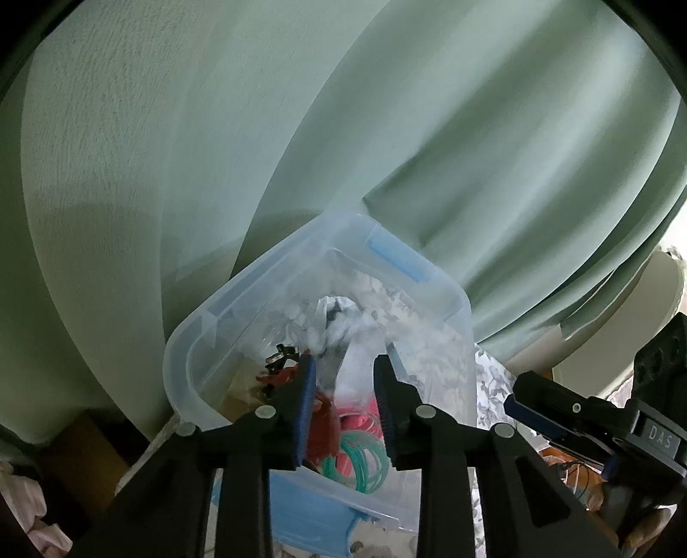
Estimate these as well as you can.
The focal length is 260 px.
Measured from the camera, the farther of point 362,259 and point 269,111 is point 362,259.
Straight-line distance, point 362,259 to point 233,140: 228 mm.
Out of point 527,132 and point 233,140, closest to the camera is point 233,140.
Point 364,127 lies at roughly 315 mm from the camera.
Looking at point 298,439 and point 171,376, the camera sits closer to point 298,439.
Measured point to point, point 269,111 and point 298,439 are 236 mm apart.
